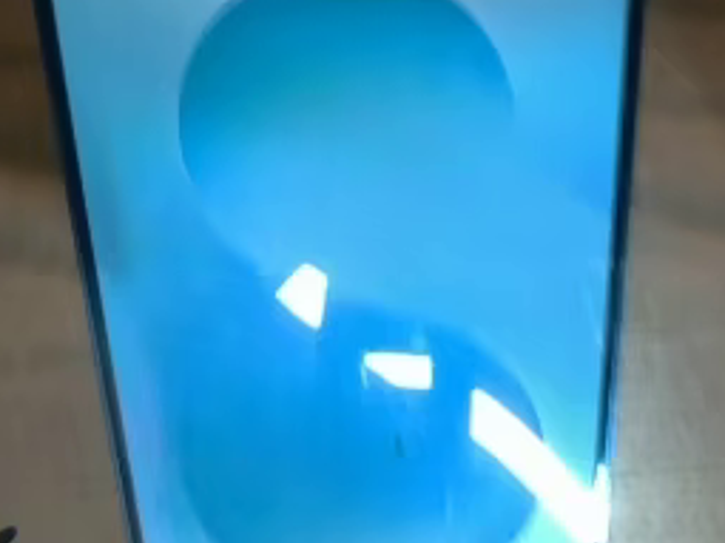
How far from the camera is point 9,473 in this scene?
6.11 inches

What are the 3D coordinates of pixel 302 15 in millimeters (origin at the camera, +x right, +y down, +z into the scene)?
(-7, -31, 113)

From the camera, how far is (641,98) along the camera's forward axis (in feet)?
0.413

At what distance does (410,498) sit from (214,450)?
0.101 feet

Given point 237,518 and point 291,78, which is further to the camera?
point 237,518

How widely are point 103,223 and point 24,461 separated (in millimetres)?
51

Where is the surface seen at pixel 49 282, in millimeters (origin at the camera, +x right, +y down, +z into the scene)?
(-46, 2, 140)

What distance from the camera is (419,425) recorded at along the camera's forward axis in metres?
0.138

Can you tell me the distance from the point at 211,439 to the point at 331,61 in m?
0.060

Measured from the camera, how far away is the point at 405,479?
5.61 inches

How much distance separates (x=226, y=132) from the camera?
0.393ft

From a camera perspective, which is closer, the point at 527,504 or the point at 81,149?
the point at 81,149

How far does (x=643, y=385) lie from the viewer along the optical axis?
0.475 feet

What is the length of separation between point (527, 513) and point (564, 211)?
0.167ft

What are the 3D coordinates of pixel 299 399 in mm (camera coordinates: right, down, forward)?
(-9, 19, 137)

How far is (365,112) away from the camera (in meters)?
0.118

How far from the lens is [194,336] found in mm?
133

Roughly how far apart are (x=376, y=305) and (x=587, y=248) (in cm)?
3.0

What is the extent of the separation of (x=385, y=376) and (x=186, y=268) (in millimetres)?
32

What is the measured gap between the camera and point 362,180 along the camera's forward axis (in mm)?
122
